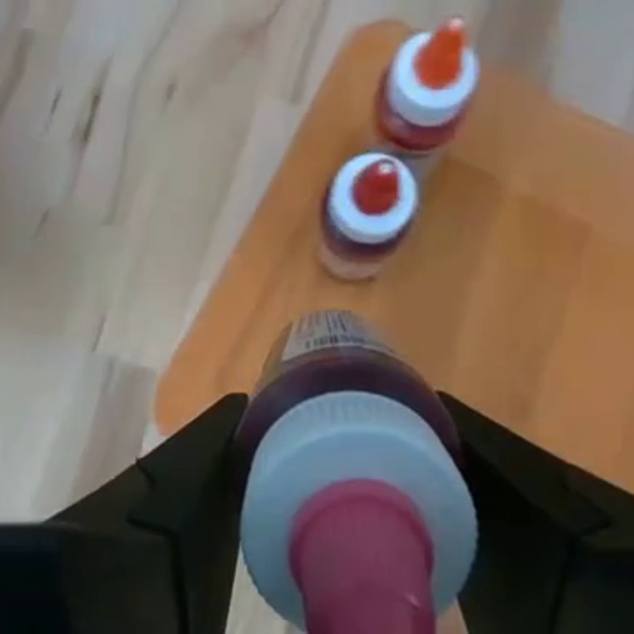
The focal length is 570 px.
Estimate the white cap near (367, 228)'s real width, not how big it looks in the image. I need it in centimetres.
It measures about 3 cm.
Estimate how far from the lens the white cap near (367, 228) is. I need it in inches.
Roughly 7 in from the viewpoint.
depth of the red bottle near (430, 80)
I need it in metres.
It's about 0.18 m away.
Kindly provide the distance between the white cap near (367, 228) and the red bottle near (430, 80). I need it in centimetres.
Around 5 cm.
